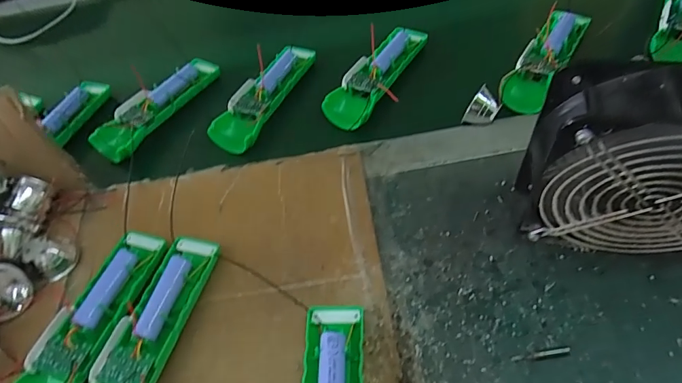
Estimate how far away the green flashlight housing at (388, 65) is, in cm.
47.7
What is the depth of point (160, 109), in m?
0.485
